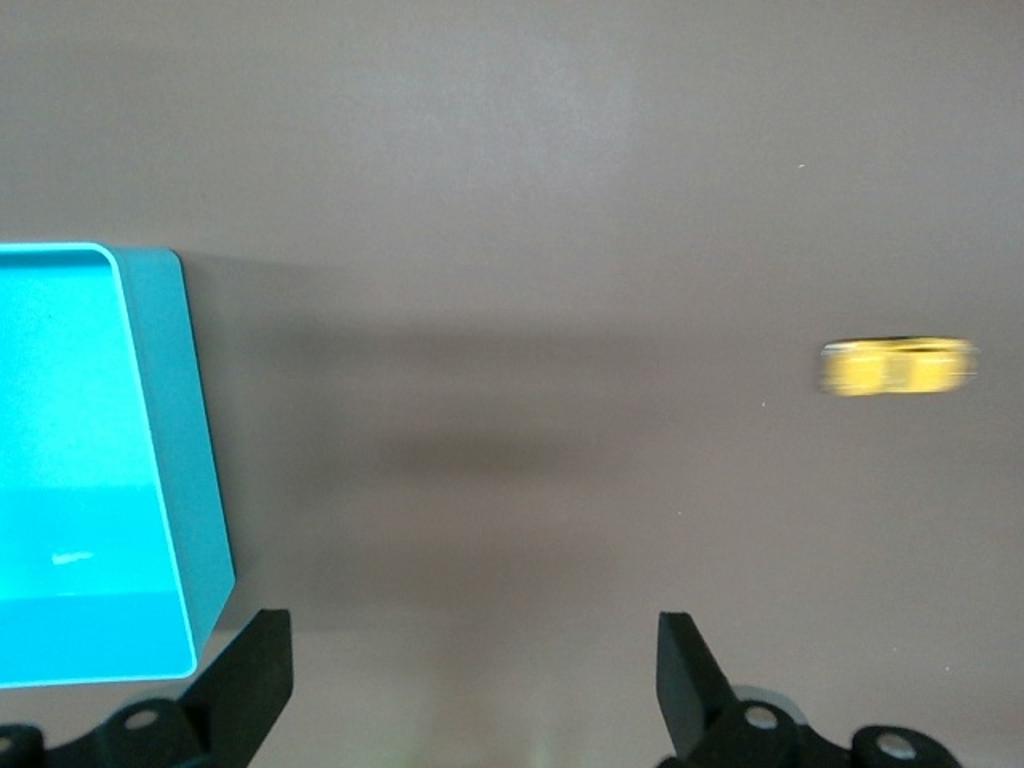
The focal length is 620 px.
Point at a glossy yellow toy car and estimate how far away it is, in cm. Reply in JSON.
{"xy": [912, 364], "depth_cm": 52.6}
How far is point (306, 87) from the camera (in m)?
0.446
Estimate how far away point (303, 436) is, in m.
0.523
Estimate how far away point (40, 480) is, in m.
0.524
